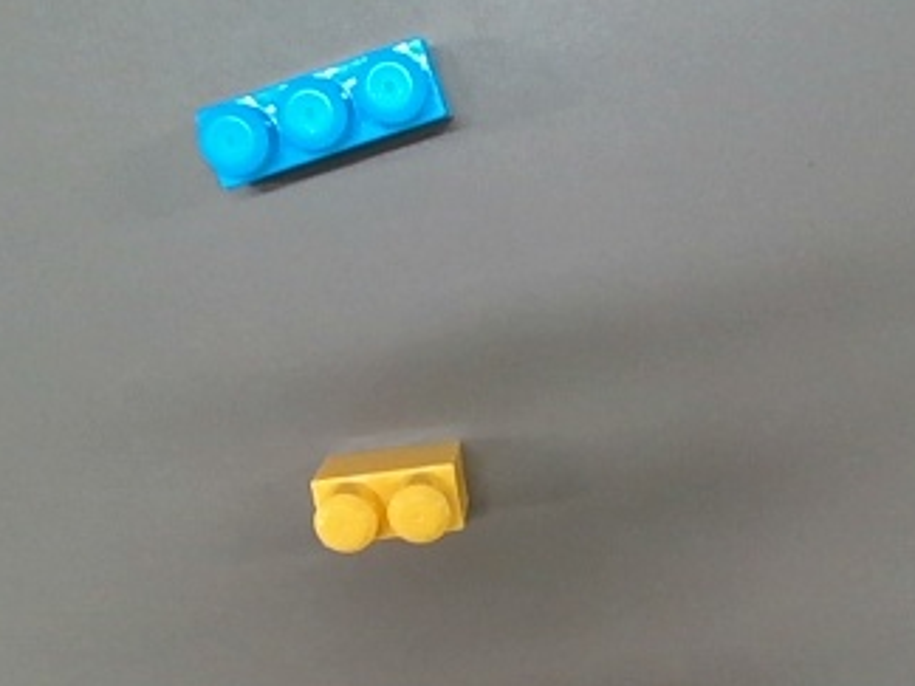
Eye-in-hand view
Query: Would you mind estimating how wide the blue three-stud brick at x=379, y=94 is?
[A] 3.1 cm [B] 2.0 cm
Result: [A] 3.1 cm
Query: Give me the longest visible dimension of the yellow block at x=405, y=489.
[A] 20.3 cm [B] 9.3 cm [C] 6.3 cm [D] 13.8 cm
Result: [C] 6.3 cm
